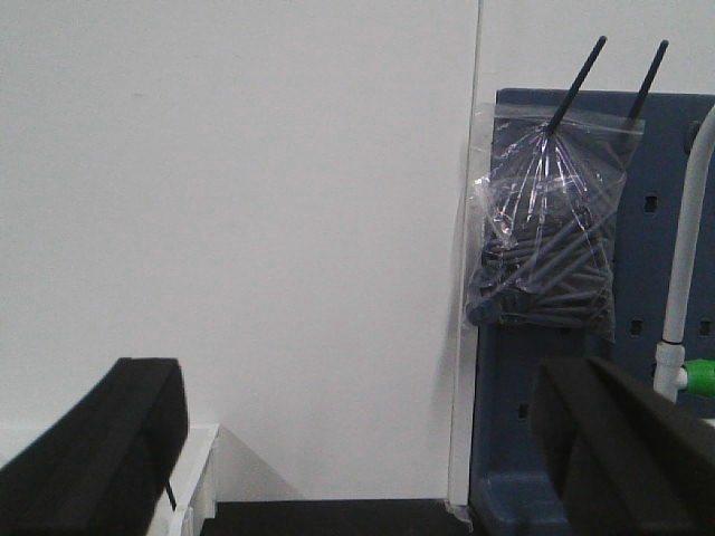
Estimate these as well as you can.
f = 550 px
<question>What depth does the camera see the blue pegboard seen at (636, 288) at? [centimeters]</question>
<answer>70.5</answer>
<question>Quick check: how far is the blue pegboard seen at (636, 288) from the point at (26, 103)? [centimeters]</question>
<answer>77.3</answer>
<question>Which is further into the scene, the point at (590, 490) or the point at (202, 188)?</question>
<answer>point at (202, 188)</answer>
